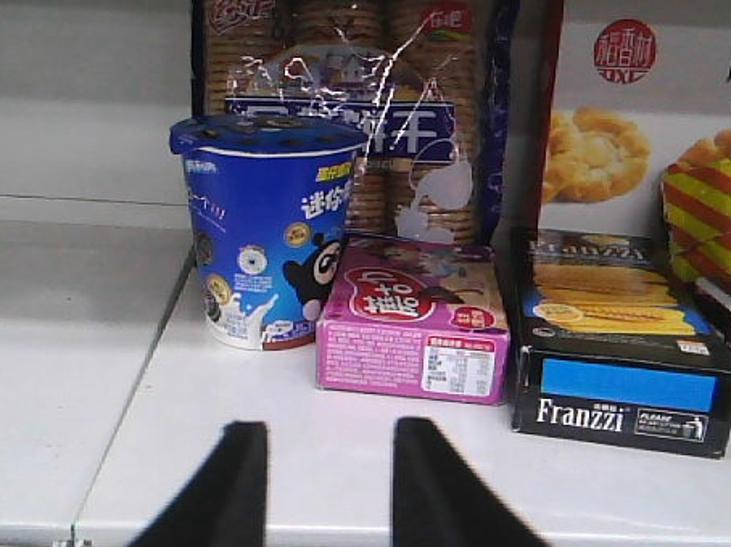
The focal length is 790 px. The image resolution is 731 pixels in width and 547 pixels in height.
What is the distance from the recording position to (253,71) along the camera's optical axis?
479 mm

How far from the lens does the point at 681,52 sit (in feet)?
1.64

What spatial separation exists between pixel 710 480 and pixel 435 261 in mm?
182

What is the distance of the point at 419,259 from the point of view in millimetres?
446

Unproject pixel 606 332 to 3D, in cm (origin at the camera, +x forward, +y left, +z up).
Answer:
(34.8, -10.3, -2.5)

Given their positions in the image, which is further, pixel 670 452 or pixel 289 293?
pixel 289 293

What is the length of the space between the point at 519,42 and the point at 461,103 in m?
0.08

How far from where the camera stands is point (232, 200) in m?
0.37

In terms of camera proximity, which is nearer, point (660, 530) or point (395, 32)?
point (660, 530)

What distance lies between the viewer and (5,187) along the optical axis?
0.58 metres

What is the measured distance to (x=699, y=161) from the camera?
1.686ft

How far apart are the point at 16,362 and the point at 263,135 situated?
0.541ft

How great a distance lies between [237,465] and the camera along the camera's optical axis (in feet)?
0.32

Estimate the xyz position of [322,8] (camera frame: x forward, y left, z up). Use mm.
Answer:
(470, 25, 156)

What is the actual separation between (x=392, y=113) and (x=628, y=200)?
0.546ft

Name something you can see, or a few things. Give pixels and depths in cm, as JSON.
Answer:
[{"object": "pink box", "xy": [414, 320], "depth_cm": 36.2}, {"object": "round blue tub", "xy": [264, 226], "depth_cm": 37.1}, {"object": "cashew biscuit box", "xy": [701, 97], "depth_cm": 51.0}, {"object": "black Franzzi box", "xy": [628, 361], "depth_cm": 32.1}]

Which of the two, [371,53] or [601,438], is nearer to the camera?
[601,438]

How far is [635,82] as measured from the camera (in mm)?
504
